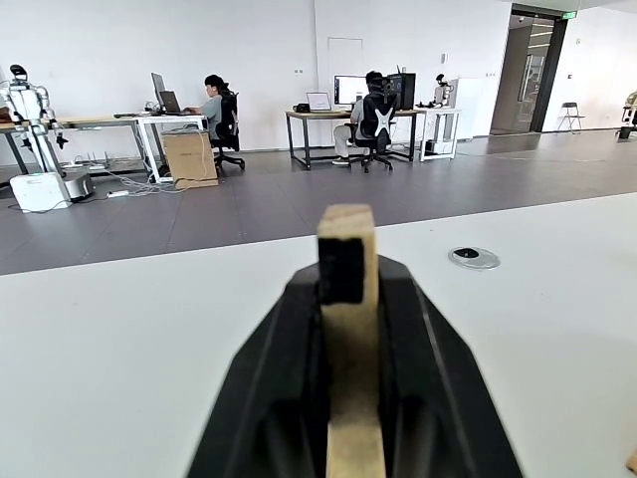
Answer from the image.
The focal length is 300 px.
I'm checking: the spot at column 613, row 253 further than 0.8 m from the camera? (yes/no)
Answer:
No
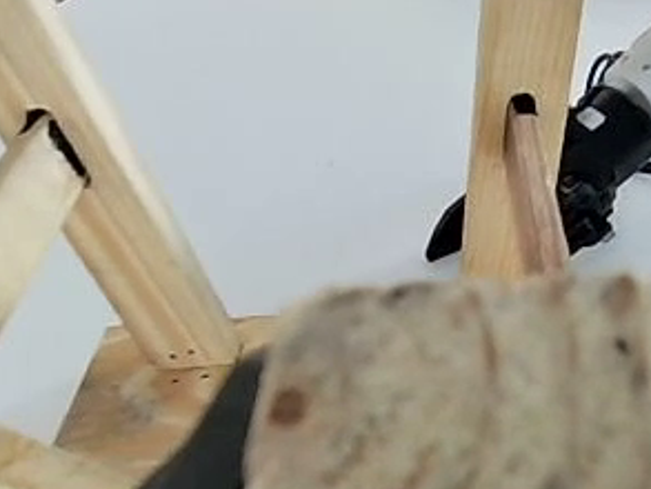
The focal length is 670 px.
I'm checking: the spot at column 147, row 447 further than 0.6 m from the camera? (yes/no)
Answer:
No
